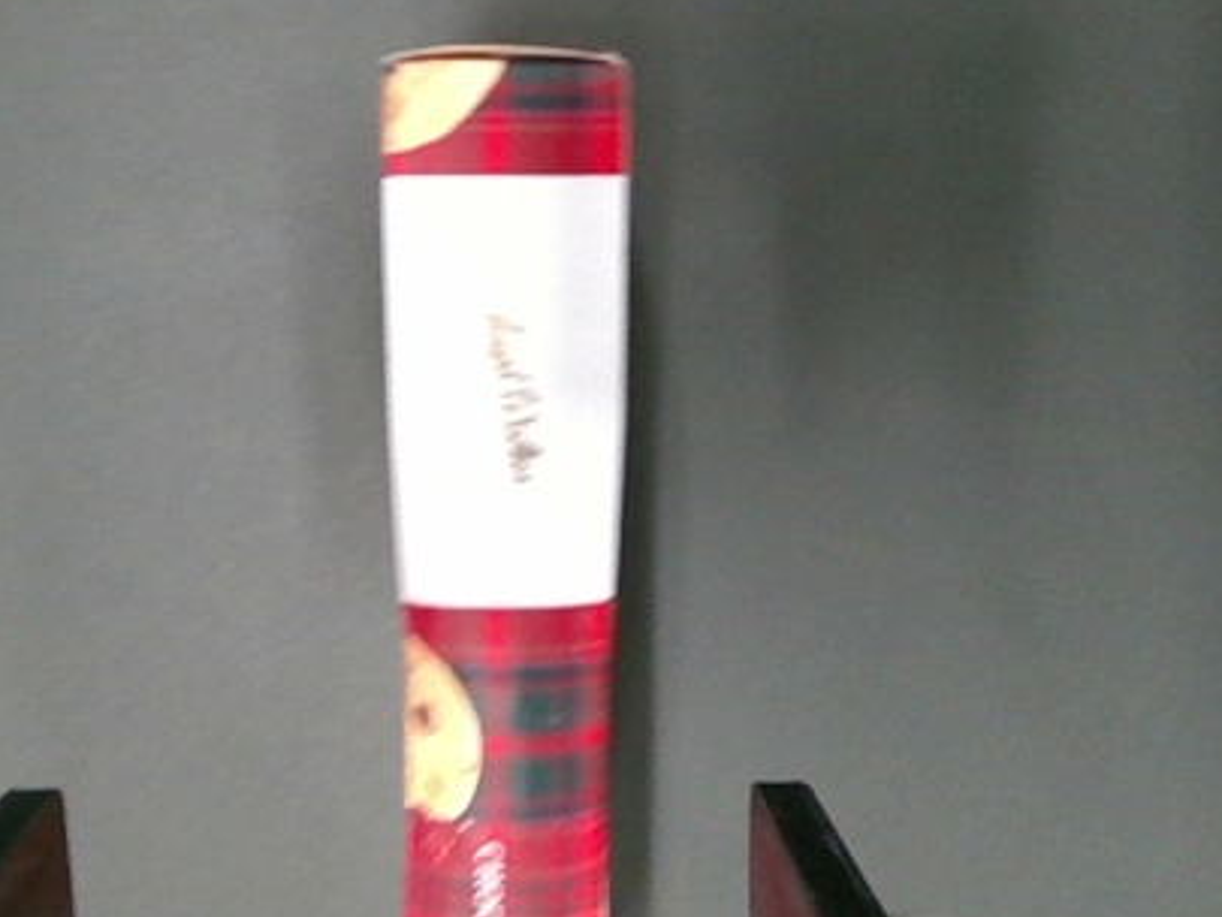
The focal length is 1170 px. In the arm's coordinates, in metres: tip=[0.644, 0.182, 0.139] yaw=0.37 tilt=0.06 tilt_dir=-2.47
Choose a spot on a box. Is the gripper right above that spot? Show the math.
Box: at (508, 580)
Going straight down, the gripper lands at: (427, 670)
Gap right in the picture ≈ 0.014 m
Gap up in the picture ≈ 0.017 m
Picture right, in the arm's axes = (cos(yaw), sin(yaw)) = (cos(0.37), sin(0.37)) = (0.932, 0.362)
Picture up, in the arm's axes = (-sin(yaw), cos(yaw)) = (-0.362, 0.932)
Move = gap right × picture right + gap up × picture up = 0.014 × (0.932, 0.362) + 0.017 × (-0.362, 0.932) = (0.007, 0.021) m
Goal = tip + move = (0.644, 0.182) + (0.007, 0.021) = (0.651, 0.203) m
Length of the move = √(0.007² + 0.021²) = 0.022 m
Lined up (within 0.02 m)? 0.022 ≥ 0.02, so no
